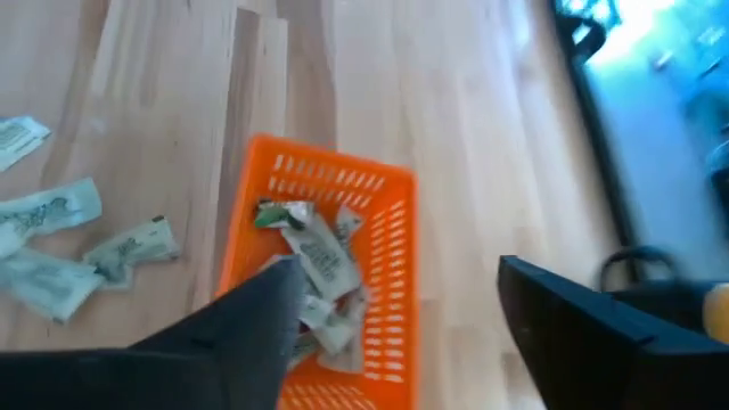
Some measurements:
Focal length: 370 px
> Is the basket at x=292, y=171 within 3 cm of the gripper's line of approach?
Nope
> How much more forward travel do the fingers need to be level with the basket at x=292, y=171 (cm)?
14.2 cm
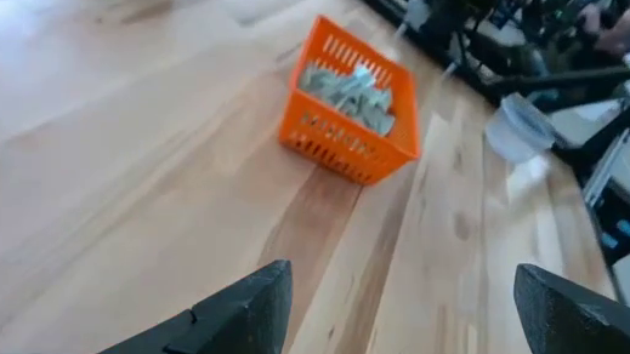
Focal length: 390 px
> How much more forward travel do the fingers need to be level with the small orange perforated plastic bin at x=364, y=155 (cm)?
21.0 cm
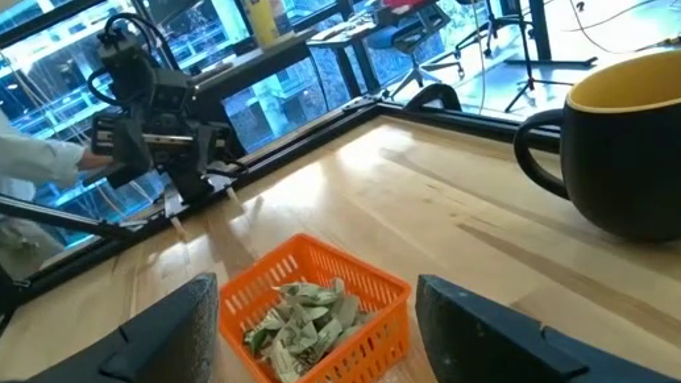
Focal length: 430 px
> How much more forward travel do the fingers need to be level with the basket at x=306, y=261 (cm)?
25.1 cm
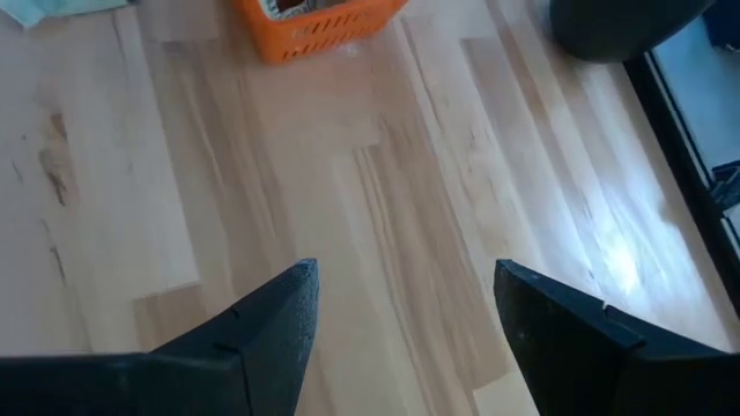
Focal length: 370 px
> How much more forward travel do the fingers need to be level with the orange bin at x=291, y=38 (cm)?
13.8 cm
